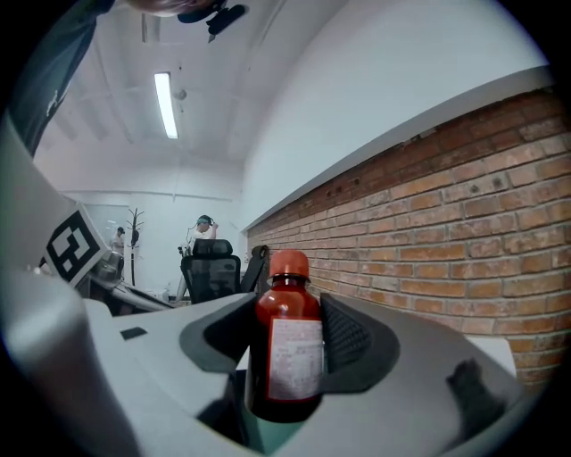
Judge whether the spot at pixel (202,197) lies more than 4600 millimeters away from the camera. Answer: No
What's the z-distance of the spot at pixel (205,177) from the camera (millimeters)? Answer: 2621 millimeters
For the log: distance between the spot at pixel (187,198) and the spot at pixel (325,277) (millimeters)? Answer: 3014 millimeters
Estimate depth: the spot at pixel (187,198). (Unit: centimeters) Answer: 240.8 centimeters
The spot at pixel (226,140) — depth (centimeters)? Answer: 232.0 centimeters
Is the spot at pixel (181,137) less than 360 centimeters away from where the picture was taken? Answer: Yes
